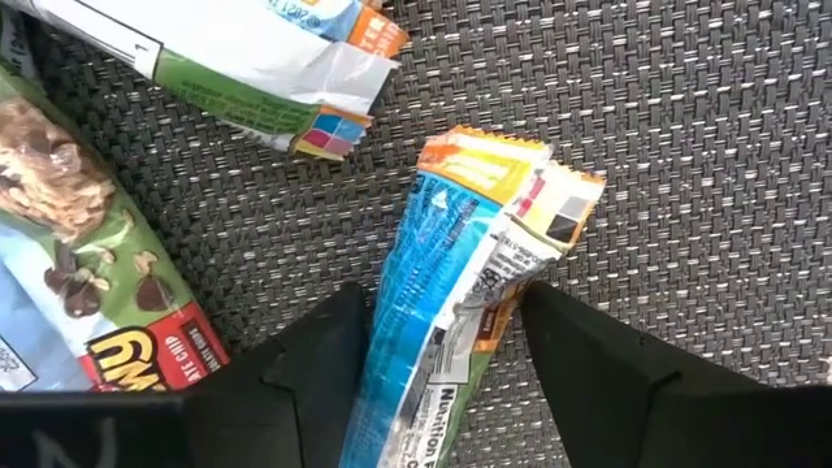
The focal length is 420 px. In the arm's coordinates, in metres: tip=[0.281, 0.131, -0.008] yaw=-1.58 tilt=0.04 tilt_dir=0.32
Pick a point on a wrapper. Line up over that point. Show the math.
Wrapper: at (105, 329)
Spot straight below the gripper: (454, 302)
Gap right in the picture ~ -0.075 m
Gap up in the picture ~ 0.003 m
Picture right, in the arm's axes = (cos(yaw), sin(yaw)) = (cos(-1.58), sin(-1.58)) = (-0.009, -1.000)
Picture up, in the arm's axes = (-sin(yaw), cos(yaw)) = (1.000, -0.009)
Move = gap right * picture right + gap up * picture up = -0.075 * (-0.009, -1.000) + 0.003 * (1.000, -0.009) = (0.004, 0.075) m
Target = tip + move = (0.281, 0.131) + (0.004, 0.075) = (0.285, 0.206) m
Length of the move = sqrt(0.004**2 + 0.075**2) = 0.075 m
Lined up before moving (within 0.02 m)? 0.075 >= 0.02, so no
